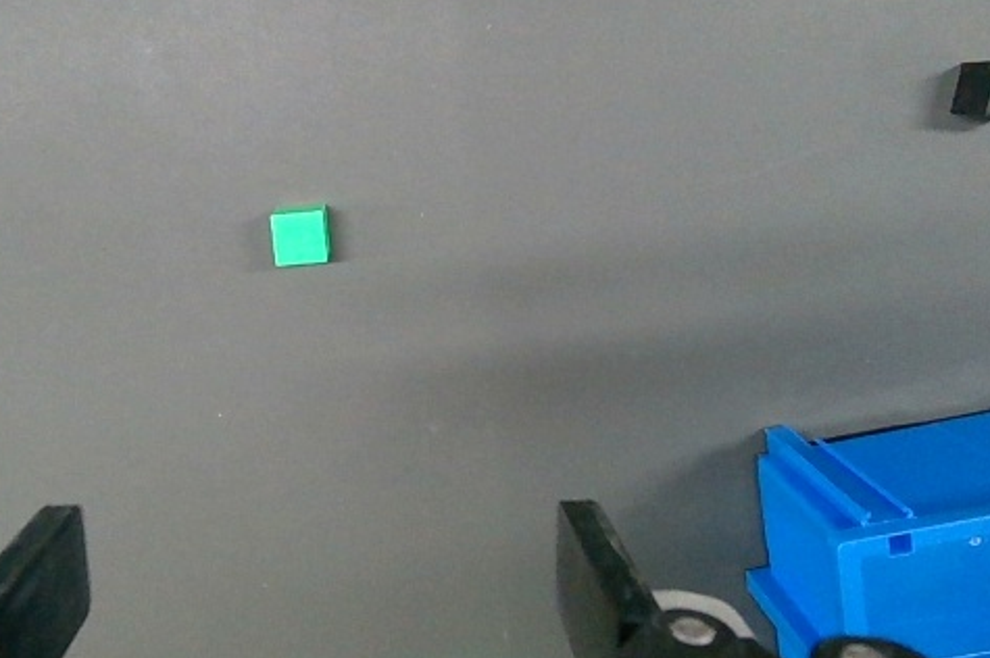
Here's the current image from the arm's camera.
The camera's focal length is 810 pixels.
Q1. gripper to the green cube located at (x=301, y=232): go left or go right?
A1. left

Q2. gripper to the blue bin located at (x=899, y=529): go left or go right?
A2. right

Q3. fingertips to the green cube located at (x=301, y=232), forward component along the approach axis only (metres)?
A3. ~0.385 metres

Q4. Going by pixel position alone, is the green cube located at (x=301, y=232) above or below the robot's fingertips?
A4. above

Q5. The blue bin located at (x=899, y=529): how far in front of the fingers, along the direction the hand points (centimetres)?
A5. ~27.7 centimetres

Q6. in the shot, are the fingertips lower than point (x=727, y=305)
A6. yes

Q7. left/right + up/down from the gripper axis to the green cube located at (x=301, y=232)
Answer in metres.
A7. 0.040 metres to the left and 0.042 metres up

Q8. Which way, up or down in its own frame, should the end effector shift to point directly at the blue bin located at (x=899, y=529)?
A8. down

